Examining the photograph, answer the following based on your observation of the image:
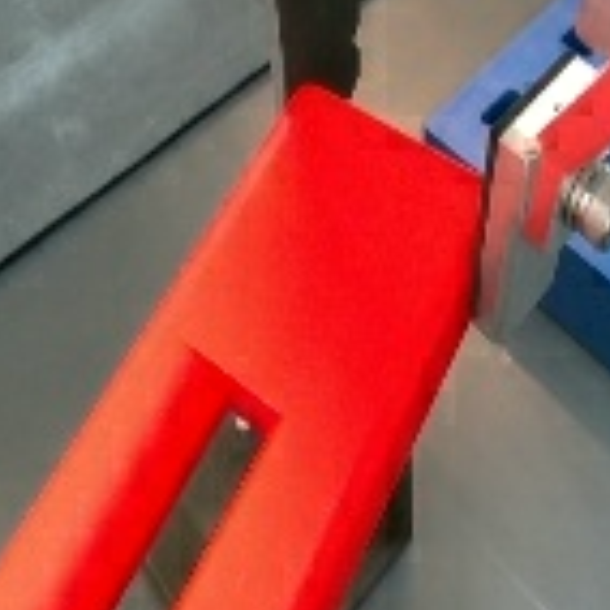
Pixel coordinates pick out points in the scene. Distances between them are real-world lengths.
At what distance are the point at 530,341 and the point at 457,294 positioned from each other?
0.917ft

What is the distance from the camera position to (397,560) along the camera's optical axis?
33.0 centimetres

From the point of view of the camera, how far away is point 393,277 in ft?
0.39

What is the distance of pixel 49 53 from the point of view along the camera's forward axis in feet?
1.55

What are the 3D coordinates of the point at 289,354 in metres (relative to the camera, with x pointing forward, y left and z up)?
(0.117, 0.002, -0.006)

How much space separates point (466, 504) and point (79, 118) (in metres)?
0.33

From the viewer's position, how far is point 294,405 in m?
0.11

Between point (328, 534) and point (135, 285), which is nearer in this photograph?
point (328, 534)

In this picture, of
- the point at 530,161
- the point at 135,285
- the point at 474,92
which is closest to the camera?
the point at 530,161

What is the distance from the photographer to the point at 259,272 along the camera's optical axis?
124 mm

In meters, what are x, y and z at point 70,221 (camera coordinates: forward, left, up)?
(0.478, 0.159, 0.043)

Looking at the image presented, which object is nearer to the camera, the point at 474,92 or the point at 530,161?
the point at 530,161

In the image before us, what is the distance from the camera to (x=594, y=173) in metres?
0.10

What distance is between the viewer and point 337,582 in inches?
4.13

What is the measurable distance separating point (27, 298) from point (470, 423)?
0.29 metres

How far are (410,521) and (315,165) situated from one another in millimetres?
221

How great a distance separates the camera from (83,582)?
0.11m

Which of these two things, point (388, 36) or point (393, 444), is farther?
point (388, 36)

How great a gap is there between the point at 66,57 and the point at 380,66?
0.735 feet

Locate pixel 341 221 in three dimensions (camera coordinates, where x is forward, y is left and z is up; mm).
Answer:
(126, -7, 12)

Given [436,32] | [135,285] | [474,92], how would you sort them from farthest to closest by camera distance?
1. [436,32]
2. [135,285]
3. [474,92]

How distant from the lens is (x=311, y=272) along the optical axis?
122 millimetres

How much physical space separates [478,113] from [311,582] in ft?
1.12
